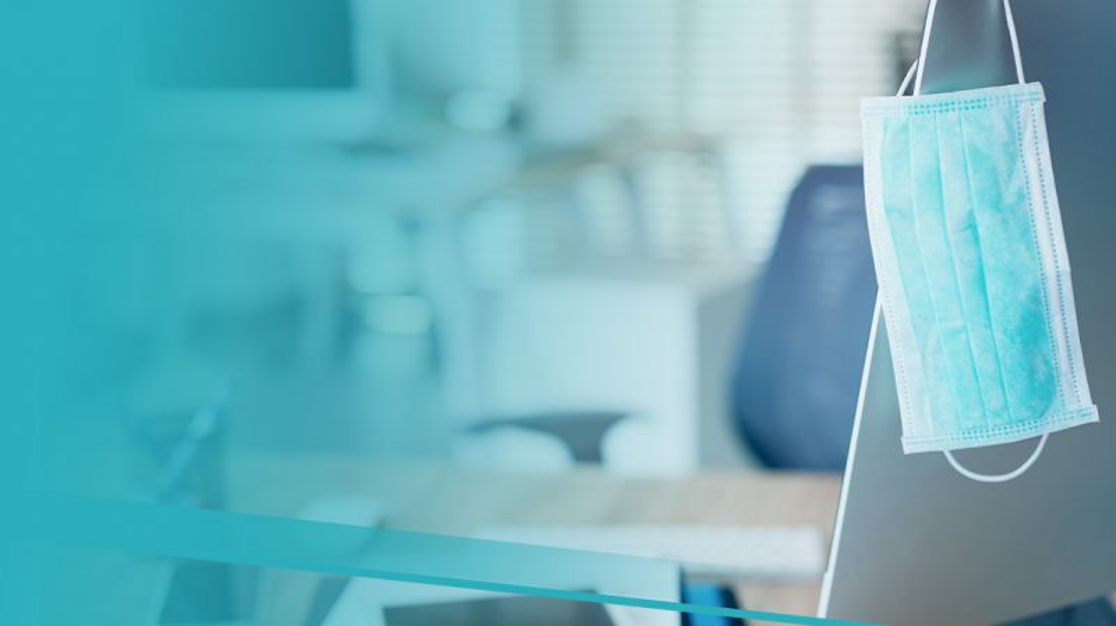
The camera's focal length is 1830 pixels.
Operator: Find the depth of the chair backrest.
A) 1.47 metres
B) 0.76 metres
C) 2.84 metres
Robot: C
